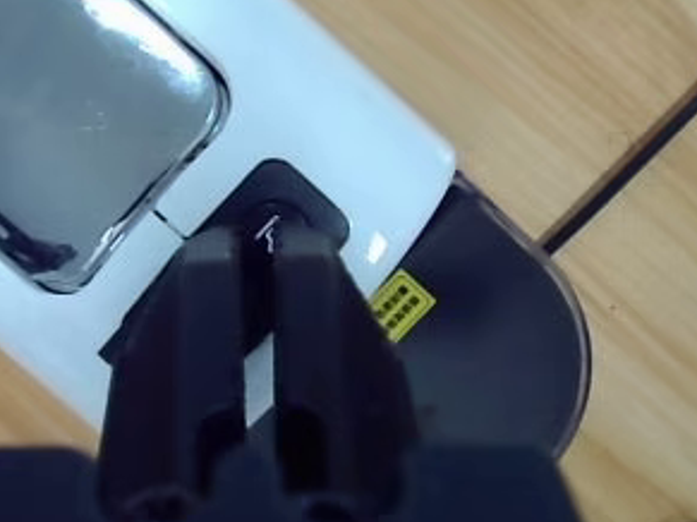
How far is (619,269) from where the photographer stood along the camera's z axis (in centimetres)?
36.2

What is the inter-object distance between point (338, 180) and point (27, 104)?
56 mm

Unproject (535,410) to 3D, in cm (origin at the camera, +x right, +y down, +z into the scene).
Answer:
(4.6, 3.7, 18.4)

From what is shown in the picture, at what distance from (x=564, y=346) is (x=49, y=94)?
0.436 feet

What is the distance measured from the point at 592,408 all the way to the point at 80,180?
30.8 cm

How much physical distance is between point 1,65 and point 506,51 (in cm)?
27.5

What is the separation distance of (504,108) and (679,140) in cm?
8.3

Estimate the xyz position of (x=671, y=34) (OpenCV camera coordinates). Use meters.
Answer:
(0.148, -0.105, 0.357)

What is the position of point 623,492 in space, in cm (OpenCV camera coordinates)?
(13.4, 11.4, 36.9)

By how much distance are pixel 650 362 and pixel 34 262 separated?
32.1 centimetres

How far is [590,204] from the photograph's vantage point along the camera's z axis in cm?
35.5

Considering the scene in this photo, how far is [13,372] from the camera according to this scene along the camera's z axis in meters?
0.33

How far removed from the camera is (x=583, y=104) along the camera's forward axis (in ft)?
1.16

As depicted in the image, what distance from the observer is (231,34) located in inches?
4.98

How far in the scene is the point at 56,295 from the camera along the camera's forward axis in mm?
122

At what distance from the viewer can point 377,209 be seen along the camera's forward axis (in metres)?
0.13

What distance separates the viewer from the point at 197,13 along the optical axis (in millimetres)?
125

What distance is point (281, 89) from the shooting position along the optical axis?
127 millimetres
